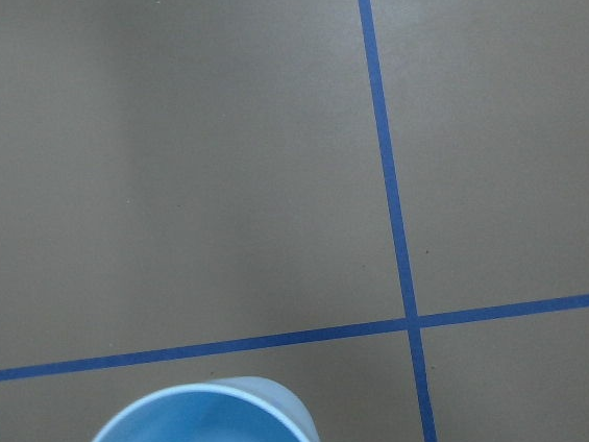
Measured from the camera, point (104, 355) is 43 centimeters away.
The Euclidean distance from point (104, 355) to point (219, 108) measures 24 centimeters.
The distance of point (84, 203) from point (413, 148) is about 30 centimeters.
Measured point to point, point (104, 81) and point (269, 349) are 29 centimeters apart.
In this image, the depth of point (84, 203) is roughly 44 centimeters.
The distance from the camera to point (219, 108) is 43 centimeters.
